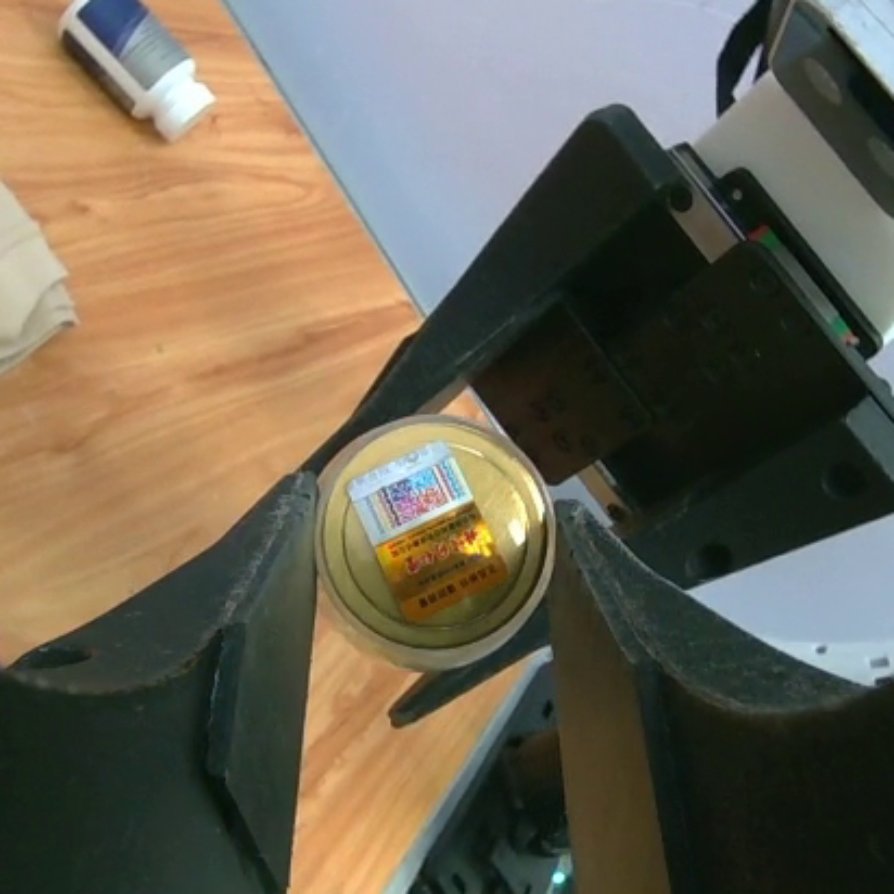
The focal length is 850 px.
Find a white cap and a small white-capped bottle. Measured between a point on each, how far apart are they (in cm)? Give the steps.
White cap: at (192, 96), depth ≈ 51.3 cm
Small white-capped bottle: at (113, 35), depth ≈ 48.6 cm
Offset in the image plane ≈ 4.6 cm
Depth offset = 51.3 - 48.6 = 2.7 cm
Straight-line distance = √(offset in the image plane² + depth offset²) = √(4.6² + 2.7²) = 5.3 cm
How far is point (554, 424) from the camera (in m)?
0.23
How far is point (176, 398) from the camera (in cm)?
44.0
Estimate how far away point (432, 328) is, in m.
0.19
